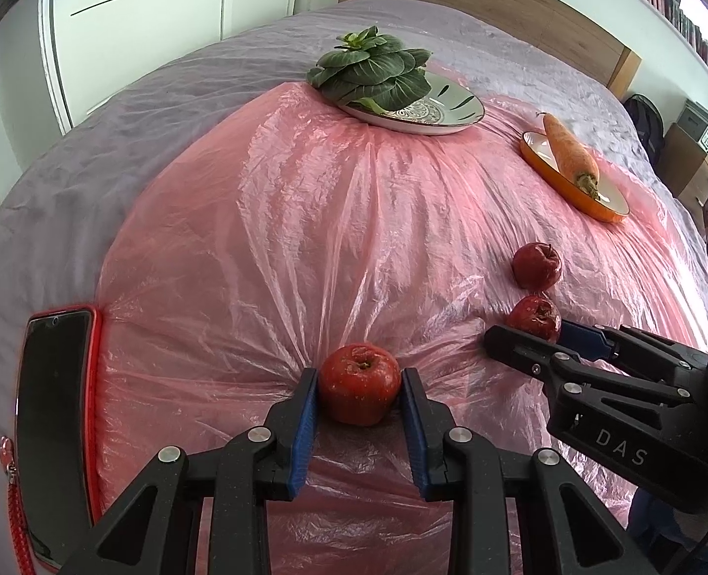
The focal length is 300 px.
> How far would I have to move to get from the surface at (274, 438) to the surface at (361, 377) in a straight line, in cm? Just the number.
3.7
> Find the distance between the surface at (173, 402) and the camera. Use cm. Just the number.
10.4
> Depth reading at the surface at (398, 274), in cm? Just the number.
15.0
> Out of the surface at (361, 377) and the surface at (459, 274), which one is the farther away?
surface at (459, 274)
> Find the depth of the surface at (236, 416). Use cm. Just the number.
10.4
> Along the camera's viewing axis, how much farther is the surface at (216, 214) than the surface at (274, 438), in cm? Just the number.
6.7
